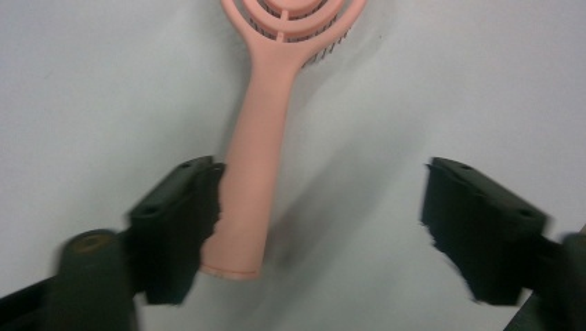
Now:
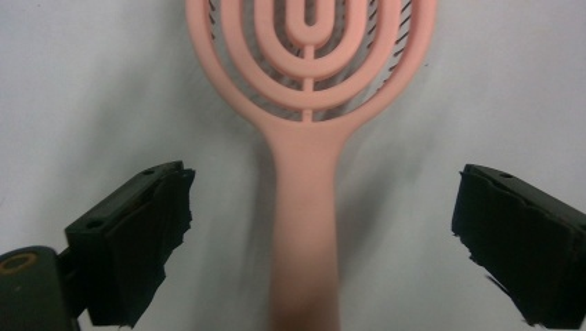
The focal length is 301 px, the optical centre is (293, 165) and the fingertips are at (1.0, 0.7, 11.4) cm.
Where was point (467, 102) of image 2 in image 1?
[408, 70]
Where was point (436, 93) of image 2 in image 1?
[384, 59]
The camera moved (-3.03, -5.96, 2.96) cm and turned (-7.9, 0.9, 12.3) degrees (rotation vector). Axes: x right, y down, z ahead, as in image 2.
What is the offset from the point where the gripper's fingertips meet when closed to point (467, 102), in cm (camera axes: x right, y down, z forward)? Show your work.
Match in image 1: (408, 70)
Lens distortion: small
With the camera's turn undone = (408, 70) rotated by (7.9, -0.9, -12.3) degrees = (381, -1)
Parallax in y = -1 − 102 = -103 px
Pixels from centre = -1 − 165 = -166 px
Depth = (focal length × move down − pixels from centre × move ahead) / parallax = (301 × (-5.96) − (-166) × 2.96) / (-103) = (-1793.96 − (-491.36)) / (-103) = -1302.6 / (-103) = 12.6 cm
Right of the camera = (x − centre x) × depth / focal length = (467 − 293) × 12.6 / 301 = 7.3 cm
Down from the camera = (y − centre y) × depth / focal length = (102 − 165) × 12.6 / 301 = -2.6 cm
From the fingertips = (right, down, depth) − fingertips = (7.3, -2.6, 12.6) − (1.0, 0.7, 11.4) = (6.3, -3.3, 1.2) cm
Between the fingers? no
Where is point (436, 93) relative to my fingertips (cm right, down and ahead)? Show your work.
Match in image 1: (384, 59)
Lens distortion: small
With the camera's turn undone = (384, 59) rotated by (7.9, -0.9, -12.3) degrees = (354, -8)
Parallax in y = -8 − 93 = -101 px
Pixels from centre = -8 − 165 = -173 px
Depth = (focal length × move down − pixels from centre × move ahead) / parallax = (301 × (-5.96) − (-173) × 2.96) / (-101) = (-1793.96 − (-512.08)) / (-101) = -1281.88 / (-101) = 12.7 cm
Right of the camera = (x − centre x) × depth / focal length = (436 − 293) × 12.7 / 301 = 6.0 cm
Down from the camera = (y − centre y) × depth / focal length = (93 − 165) × 12.7 / 301 = -3.0 cm
From the fingertips = (right, down, depth) − fingertips = (6.0, -3.0, 12.7) − (1.0, 0.7, 11.4) = (5.0, -3.7, 1.3) cm
Between the fingers? no
